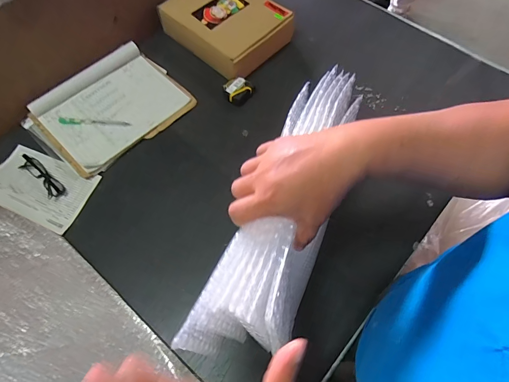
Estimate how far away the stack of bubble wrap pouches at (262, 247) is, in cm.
33.3
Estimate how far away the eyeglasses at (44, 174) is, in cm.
66.9
